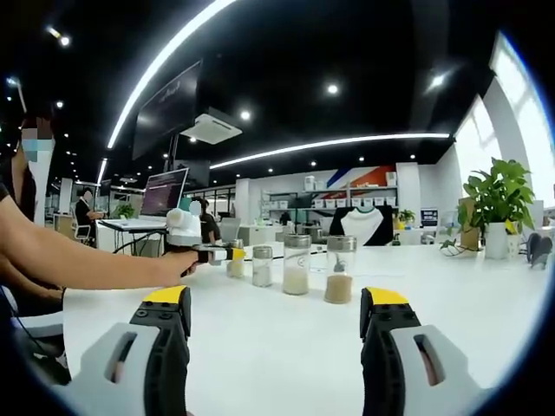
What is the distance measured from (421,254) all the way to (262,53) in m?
2.632

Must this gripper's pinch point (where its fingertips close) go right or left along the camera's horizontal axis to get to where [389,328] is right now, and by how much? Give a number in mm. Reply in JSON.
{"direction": "right", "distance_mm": 40}

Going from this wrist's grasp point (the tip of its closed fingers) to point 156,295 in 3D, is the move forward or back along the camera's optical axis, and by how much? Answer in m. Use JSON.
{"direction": "back", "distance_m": 0.042}

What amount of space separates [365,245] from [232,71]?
272.7 cm

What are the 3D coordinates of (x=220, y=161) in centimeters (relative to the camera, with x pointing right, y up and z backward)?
(-172.7, 144.9, -540.7)

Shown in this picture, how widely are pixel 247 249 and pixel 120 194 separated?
689.8cm

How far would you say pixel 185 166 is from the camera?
193.8 centimetres

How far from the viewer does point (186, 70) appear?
60.2 centimetres

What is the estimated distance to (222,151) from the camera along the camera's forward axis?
194.01 inches

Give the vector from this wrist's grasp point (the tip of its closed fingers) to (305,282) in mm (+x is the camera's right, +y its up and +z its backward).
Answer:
(48, -93, -215)

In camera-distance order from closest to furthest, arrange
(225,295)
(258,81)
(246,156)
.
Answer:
(225,295) < (258,81) < (246,156)

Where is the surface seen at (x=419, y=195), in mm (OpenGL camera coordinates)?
(3881, 341, -3836)

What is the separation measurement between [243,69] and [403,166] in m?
4.720

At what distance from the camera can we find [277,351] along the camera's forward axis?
16.1 centimetres

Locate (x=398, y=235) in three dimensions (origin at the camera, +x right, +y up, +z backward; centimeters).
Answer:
(189.2, -42.3, -235.1)

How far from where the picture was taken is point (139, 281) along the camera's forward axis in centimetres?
24.0

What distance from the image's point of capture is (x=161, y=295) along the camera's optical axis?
0.286 feet

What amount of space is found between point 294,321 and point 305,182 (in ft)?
18.259

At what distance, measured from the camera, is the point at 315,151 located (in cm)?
493.8

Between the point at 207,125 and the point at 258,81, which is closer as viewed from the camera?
the point at 258,81

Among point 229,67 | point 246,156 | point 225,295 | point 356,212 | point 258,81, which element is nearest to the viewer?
point 225,295

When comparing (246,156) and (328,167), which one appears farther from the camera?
(328,167)

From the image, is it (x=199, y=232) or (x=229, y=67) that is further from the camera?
(x=229, y=67)

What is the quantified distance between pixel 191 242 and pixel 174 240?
0.034 metres

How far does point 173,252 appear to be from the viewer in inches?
12.39

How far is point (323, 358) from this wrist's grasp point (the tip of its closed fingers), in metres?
0.116

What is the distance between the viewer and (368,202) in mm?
4541
